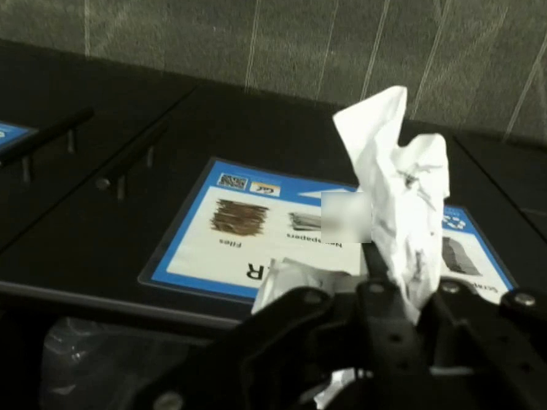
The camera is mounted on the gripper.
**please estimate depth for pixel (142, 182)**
Around 41.9 cm.

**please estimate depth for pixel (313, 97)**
Around 88.8 cm.

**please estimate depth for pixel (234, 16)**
Around 83.7 cm.

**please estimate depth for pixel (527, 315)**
Around 11.3 cm.

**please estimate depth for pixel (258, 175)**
Around 47.8 cm.

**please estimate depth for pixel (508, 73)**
Around 84.3 cm.

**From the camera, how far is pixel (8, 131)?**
Around 46.7 cm.

